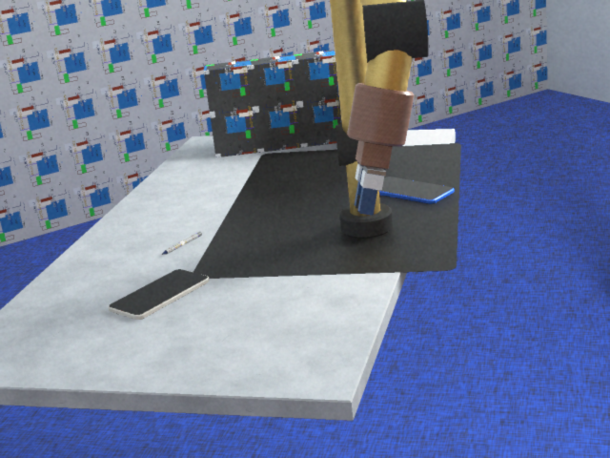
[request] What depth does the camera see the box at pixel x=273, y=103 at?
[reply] 7.5 feet
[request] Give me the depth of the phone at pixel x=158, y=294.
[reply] 5.5 feet
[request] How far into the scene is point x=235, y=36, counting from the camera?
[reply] 16.1 feet
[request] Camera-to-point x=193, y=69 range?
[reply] 15.9 feet
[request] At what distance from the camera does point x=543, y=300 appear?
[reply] 11.7 feet
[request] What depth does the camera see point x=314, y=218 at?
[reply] 6.3 feet
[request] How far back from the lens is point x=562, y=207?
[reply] 14.2 feet
